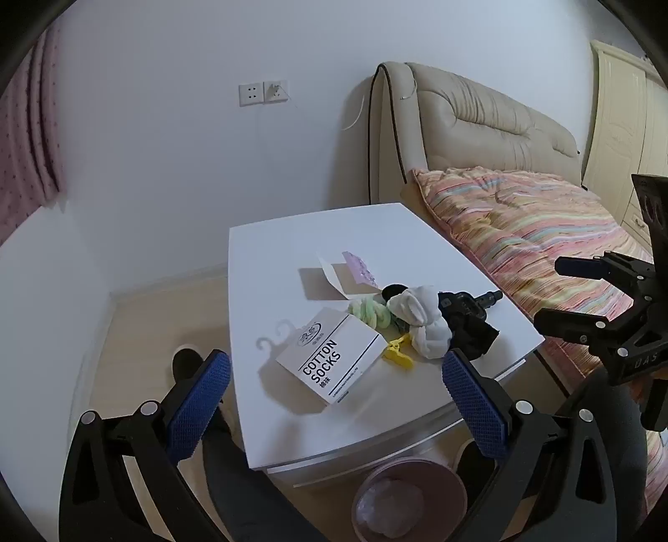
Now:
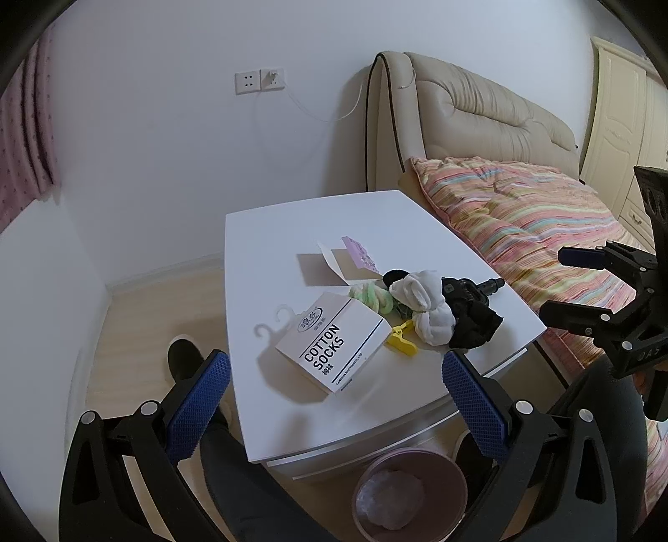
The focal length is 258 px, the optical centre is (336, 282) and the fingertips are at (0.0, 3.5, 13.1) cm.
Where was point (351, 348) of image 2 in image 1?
[347, 363]
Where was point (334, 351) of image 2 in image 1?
[331, 365]
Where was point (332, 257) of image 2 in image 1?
[332, 271]
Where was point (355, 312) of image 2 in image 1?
[351, 327]
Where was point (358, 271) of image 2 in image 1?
[357, 286]
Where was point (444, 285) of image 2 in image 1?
[441, 300]
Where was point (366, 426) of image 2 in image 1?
[366, 435]
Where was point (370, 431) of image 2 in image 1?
[370, 440]
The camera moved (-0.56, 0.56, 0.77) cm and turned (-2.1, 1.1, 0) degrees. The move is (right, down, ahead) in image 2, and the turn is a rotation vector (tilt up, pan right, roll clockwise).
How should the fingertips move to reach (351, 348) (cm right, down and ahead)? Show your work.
In image 1: (347, 363)
Lens distortion: small
Corrected for the turn = (347, 363) rotated by (2.1, -1.1, 0) degrees = (342, 353)
Parallax in x = 342 - 351 = -9 px, too small to triangulate
Estimated depth ≈ 17.3 cm
Right of the camera ≈ 1.0 cm
Down from the camera ≈ 4.6 cm
Offset = (right, down, depth) - fingertips = (1.0, 4.6, 17.3) - (0.0, 3.5, 13.1) = (1.0, 1.1, 4.2) cm
Between the fingers? no
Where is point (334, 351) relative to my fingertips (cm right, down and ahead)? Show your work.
In image 1: (331, 365)
Lens distortion: small
Corrected for the turn = (331, 365) rotated by (2.1, -1.1, 0) degrees = (326, 355)
Parallax in x = 326 - 334 = -8 px, too small to triangulate
Estimated depth ≈ 17.1 cm
Right of the camera = (x - centre x) · depth / focal length = (334 - 336) · 17.1 / 258 = -0.1 cm
Down from the camera = (y - centre y) · depth / focal length = (351 - 282) · 17.1 / 258 = 4.6 cm
Offset = (right, down, depth) - fingertips = (-0.1, 4.6, 17.1) - (0.0, 3.5, 13.1) = (-0.1, 1.1, 4.0) cm
Between the fingers? no
